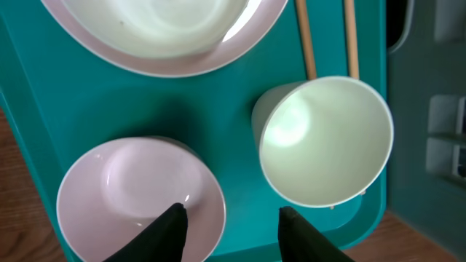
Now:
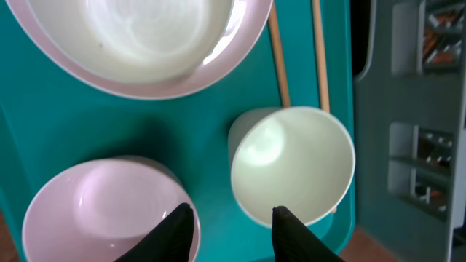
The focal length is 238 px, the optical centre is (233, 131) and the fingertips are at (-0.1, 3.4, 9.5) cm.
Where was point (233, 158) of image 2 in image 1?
[260, 137]
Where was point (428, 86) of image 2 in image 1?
out of view
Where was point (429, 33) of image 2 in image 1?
out of view
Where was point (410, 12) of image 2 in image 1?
out of view
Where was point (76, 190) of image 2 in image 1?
[103, 168]
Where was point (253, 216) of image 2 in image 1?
[283, 195]
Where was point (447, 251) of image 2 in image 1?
out of view
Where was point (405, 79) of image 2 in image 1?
[450, 46]
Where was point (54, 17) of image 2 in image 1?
out of view
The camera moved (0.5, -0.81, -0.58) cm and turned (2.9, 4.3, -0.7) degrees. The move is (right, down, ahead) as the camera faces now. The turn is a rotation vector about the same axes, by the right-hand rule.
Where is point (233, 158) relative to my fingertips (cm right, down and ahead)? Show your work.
In image 1: (260, 137)
Lens distortion: small
Without the rotation = (260, 137) rotated by (-2.9, -4.3, 0.7) degrees = (242, 149)
Shift in x = 242 − 233 = 9 px, too small to triangulate
Depth ≈ 14.4 cm
Right of the camera = (x − centre x) × depth ÷ focal length = (233 − 233) × 14.4 ÷ 238 = 0.0 cm
Down from the camera = (y − centre y) × depth ÷ focal length = (158 − 131) × 14.4 ÷ 238 = 1.6 cm
Offset = (right, down, depth) − fingertips = (0.0, 1.6, 14.4) − (-0.1, 3.4, 9.5) = (0.1, -1.8, 4.9) cm
Would closing now pinch that exact spot? no
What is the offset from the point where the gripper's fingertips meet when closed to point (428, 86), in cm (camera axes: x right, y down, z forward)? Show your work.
In image 1: out of view, so can't triangulate
Depth ≈ 15.2 cm
Right of the camera ≈ 12.7 cm
Down from the camera ≈ -3.0 cm
Offset = (right, down, depth) − fingertips = (12.7, -3.0, 15.2) − (-0.1, 3.4, 9.5) = (12.8, -6.4, 5.7) cm
Would closing now pinch that exact spot? no
